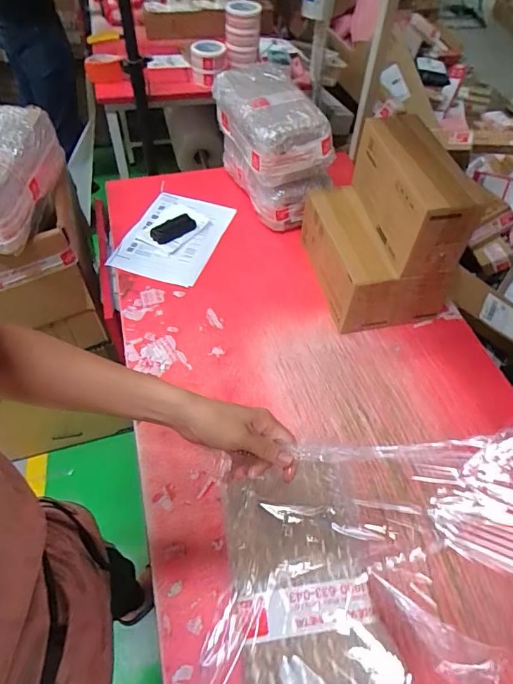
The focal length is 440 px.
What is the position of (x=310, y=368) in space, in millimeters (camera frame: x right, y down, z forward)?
(107, 53, 871)

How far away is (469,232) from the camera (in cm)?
75.8

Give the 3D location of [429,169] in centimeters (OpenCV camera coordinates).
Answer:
(29.8, -29.7, 75.9)

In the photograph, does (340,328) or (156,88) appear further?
(156,88)

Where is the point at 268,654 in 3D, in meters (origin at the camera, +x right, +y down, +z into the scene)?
(0.013, 0.337, 0.477)

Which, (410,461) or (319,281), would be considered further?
(319,281)

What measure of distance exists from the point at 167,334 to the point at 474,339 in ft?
2.077

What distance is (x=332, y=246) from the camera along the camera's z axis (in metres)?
0.891

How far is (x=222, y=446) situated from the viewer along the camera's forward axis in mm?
481

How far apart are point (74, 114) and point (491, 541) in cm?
222.8

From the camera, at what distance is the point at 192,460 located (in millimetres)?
737

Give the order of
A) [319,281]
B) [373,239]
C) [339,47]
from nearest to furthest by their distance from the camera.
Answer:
1. [373,239]
2. [319,281]
3. [339,47]

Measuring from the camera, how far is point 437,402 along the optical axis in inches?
32.28

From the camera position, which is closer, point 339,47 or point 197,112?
point 339,47

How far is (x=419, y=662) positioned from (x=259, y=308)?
2.161 ft

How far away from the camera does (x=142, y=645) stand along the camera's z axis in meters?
1.266

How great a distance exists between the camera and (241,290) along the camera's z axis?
98.9 centimetres

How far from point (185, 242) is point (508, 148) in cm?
160.8

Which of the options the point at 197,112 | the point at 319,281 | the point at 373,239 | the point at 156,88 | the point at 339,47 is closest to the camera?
the point at 373,239

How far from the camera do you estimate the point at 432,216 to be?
0.708 meters

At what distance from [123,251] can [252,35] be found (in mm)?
879

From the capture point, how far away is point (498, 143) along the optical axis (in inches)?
77.02

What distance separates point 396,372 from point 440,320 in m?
0.188
